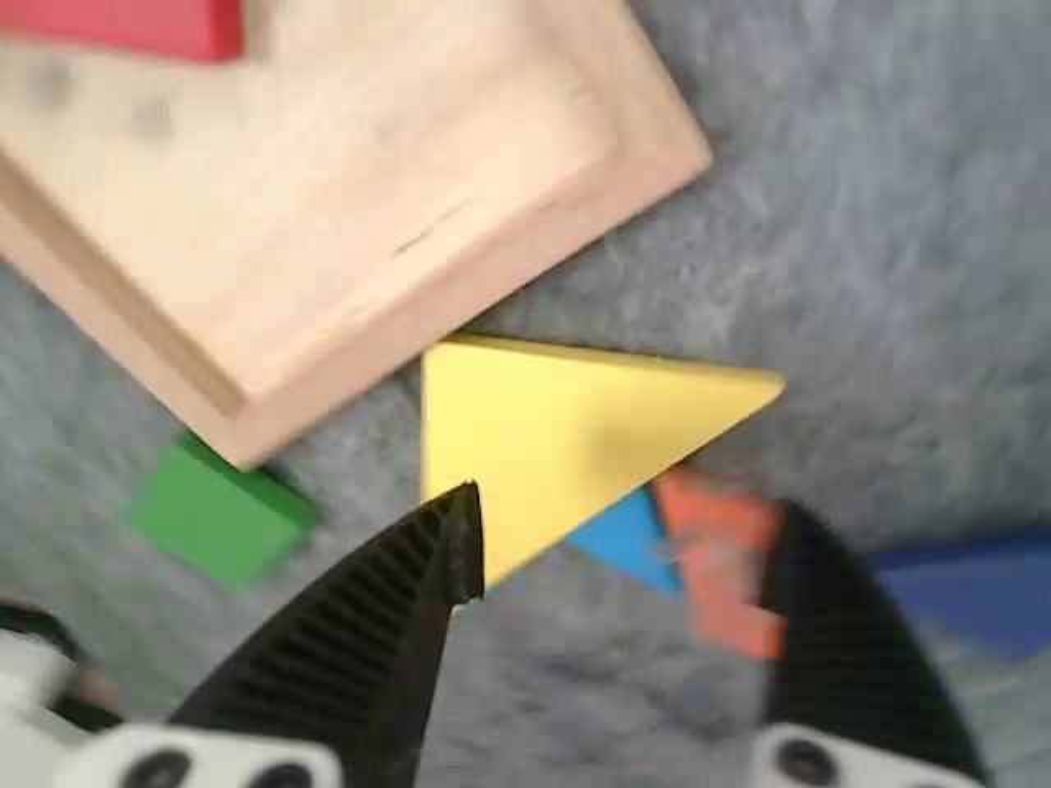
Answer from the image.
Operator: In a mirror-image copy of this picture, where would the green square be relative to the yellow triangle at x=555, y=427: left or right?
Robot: right
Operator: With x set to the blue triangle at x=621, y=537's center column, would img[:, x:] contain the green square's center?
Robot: no
